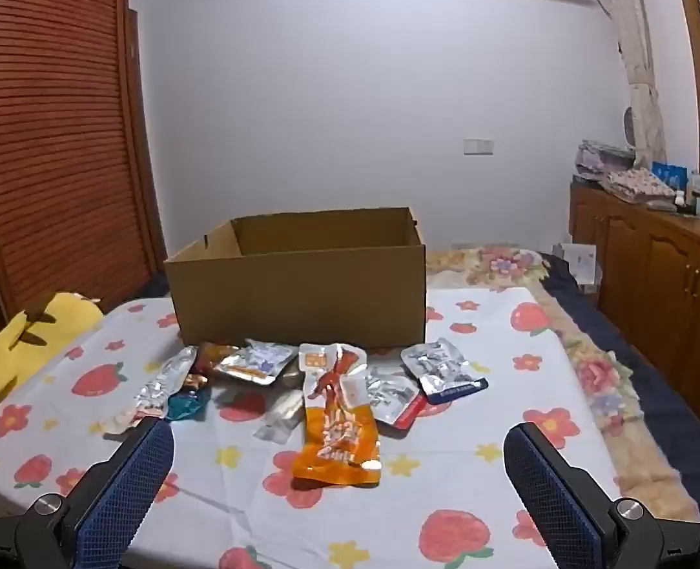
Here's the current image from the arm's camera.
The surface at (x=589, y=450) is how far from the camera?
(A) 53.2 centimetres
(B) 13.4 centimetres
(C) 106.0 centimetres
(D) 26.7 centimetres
D
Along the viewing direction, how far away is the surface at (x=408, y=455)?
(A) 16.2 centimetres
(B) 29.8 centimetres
B
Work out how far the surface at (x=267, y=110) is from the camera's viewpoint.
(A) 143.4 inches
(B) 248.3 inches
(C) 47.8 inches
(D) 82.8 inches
D
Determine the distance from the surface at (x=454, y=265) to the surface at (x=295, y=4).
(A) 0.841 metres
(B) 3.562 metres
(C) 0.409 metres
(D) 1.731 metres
D
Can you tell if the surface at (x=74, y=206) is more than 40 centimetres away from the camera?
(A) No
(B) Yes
B
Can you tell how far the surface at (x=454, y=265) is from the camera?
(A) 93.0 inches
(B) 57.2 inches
B
